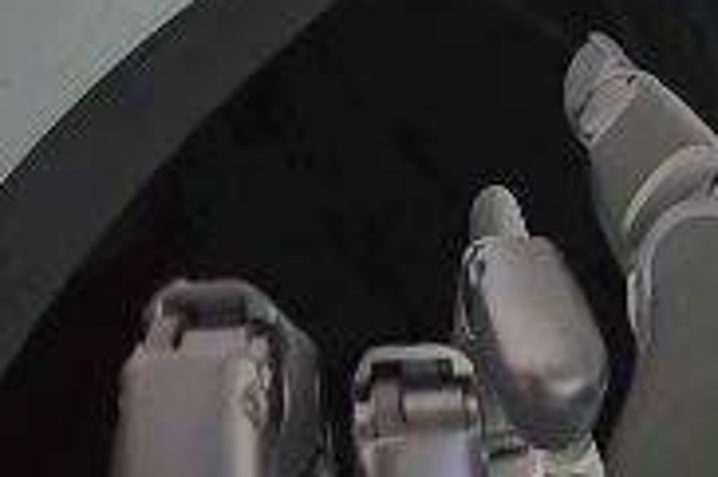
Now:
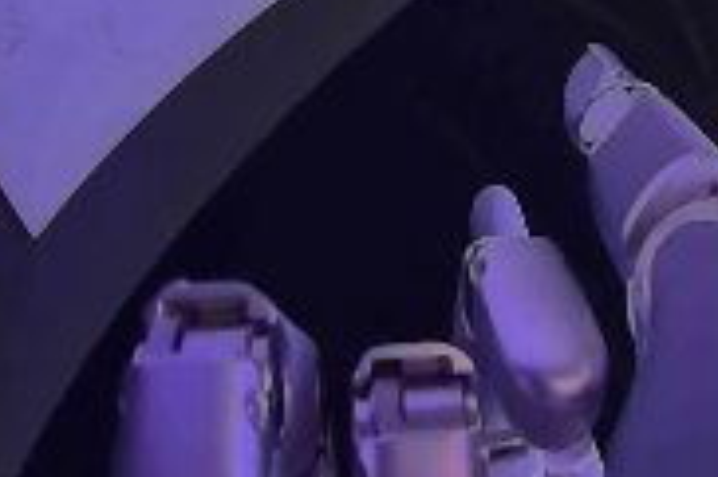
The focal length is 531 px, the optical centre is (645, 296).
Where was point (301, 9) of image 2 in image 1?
[203, 25]
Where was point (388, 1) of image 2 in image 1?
[302, 13]
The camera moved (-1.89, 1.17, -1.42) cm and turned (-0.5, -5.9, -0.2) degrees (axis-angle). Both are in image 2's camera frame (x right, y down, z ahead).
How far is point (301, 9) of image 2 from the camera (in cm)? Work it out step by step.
Match in image 1: (203, 25)
Lens distortion: too large to triangulate
Estimated depth ~ 25.6 cm
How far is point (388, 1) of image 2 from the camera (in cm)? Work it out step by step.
Match in image 1: (302, 13)
Lens distortion: too large to triangulate
Estimated depth ~ 35.6 cm
